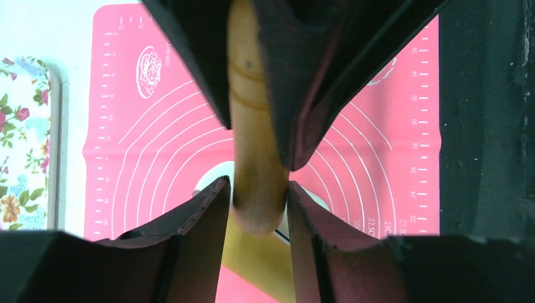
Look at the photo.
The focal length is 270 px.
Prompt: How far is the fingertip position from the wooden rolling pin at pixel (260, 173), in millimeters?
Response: About 36 millimeters

